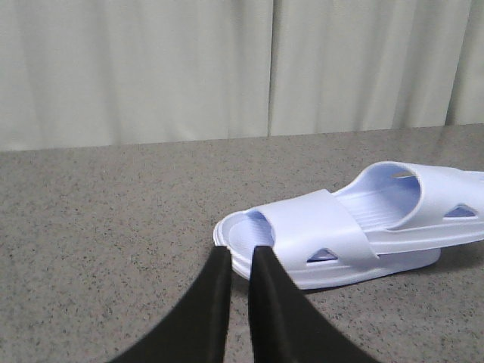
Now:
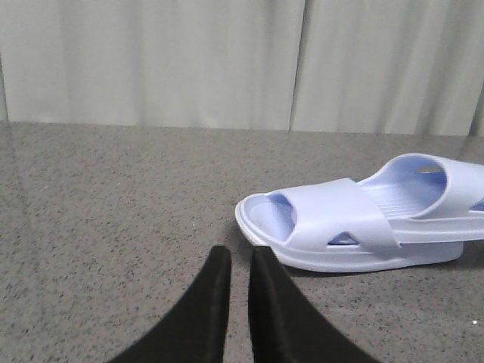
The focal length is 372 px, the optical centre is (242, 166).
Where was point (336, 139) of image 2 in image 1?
[315, 141]
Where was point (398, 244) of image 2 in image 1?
[376, 255]
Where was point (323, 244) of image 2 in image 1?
[302, 262]
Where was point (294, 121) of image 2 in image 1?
[272, 126]
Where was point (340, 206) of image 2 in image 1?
[316, 223]
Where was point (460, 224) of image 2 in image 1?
[434, 231]
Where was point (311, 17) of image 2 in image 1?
[279, 22]
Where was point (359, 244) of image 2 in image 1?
[338, 259]
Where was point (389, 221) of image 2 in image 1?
[365, 234]
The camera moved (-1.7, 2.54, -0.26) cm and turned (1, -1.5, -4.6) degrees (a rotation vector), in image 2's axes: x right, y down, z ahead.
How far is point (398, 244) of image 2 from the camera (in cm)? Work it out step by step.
Same point in image 1: (376, 255)
Lens distortion: small
Without the rotation = (376, 255) rotated by (-1, 1.5, 4.6) degrees = (380, 274)
Parallax in y = 274 − 244 = 30 px
Pixels from centre = 274 − 166 = 108 px
Depth = (focal length × move down − pixels from centre × move ahead) / parallax = (372 × 2.54 − 108 × (-0.26)) / 30 = (944.88 − (-28.08)) / 30 = 972.96 / 30 = 32.4 cm
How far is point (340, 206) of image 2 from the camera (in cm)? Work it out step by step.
Same point in image 1: (316, 223)
Lens distortion: small
Without the rotation = (316, 223) rotated by (-1, 1.5, 4.6) degrees = (321, 236)
Parallax in y = 236 − 206 = 30 px
Pixels from centre = 236 − 166 = 70 px
Depth = (focal length × move down − pixels from centre × move ahead) / parallax = (372 × 2.54 − 70 × (-0.26)) / 30 = (944.88 − (-18.2)) / 30 = 963.08 / 30 = 32.1 cm
